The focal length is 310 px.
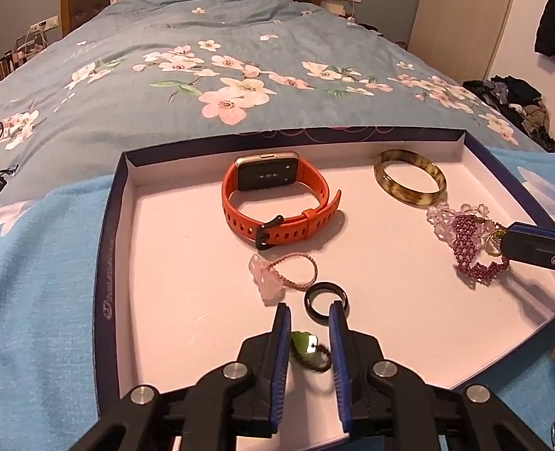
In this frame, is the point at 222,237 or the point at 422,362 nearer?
the point at 422,362

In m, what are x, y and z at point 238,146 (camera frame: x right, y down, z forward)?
(-0.027, -0.054, 0.205)

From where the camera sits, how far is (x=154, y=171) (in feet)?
0.65

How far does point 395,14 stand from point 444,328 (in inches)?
102.91

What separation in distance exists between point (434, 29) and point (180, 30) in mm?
1966

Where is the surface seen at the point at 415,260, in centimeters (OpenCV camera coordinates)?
(8.4, 2.1, 17.3)

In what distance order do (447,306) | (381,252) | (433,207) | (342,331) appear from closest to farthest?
(342,331), (447,306), (381,252), (433,207)

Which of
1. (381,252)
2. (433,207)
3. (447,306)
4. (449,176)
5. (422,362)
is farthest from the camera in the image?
(449,176)

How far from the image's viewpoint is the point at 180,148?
19.5 cm

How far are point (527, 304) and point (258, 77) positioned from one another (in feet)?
1.74

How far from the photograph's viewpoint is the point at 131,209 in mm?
185

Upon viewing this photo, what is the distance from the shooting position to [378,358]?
8.5 centimetres

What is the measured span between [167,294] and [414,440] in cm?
13.3

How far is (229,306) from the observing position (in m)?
0.15

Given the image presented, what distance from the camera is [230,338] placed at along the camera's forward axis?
0.14 meters

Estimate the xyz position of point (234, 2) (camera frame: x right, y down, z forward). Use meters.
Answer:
(-0.258, -1.171, 1.294)

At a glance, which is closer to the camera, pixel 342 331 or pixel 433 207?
pixel 342 331

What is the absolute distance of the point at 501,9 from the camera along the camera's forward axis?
111.8 cm

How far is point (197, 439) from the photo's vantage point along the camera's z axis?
5.4 centimetres

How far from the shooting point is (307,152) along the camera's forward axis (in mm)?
220

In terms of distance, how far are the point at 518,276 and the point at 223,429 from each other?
0.21m

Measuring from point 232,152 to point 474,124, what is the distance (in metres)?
0.59

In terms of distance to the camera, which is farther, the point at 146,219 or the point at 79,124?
the point at 79,124
